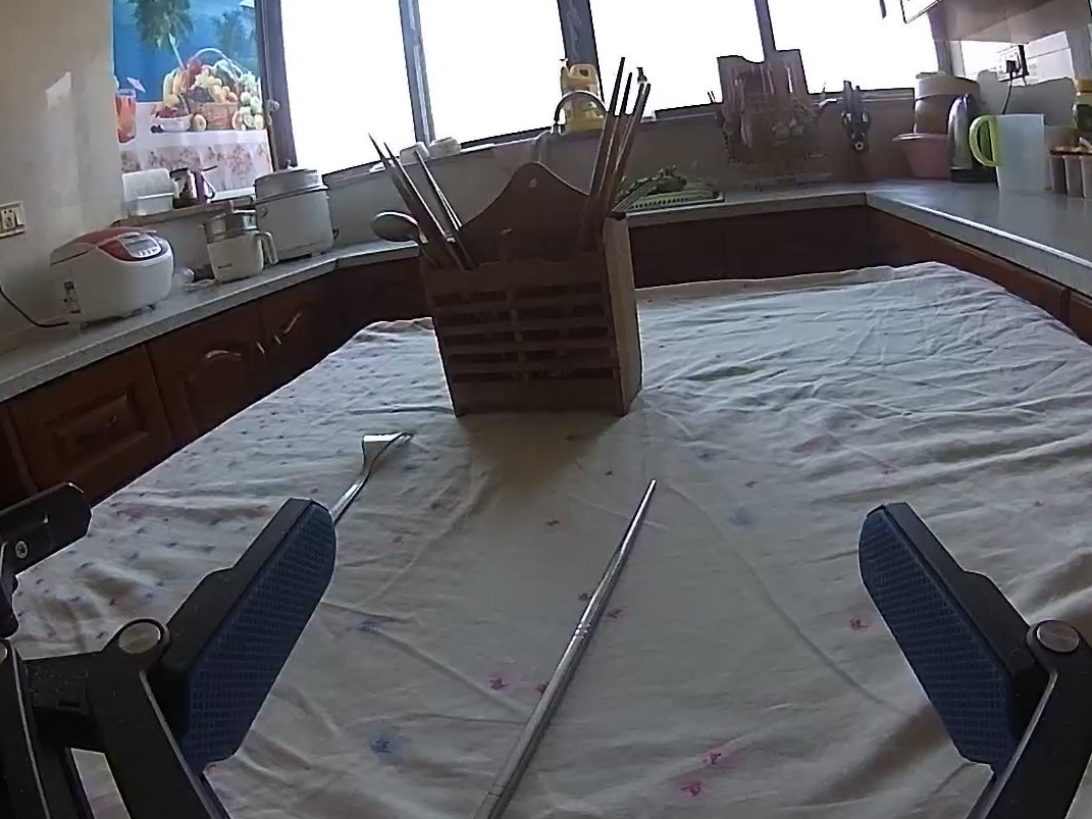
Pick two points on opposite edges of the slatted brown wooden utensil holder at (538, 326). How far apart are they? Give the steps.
Actual size: about 18.9 cm
Edge pixels: (517, 170), (541, 409)
Size in pixels = sqrt((541 - 517)^2 + (409 - 170)^2) = 240 px
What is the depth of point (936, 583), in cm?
7.6
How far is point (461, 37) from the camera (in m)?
2.206
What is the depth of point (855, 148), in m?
1.663
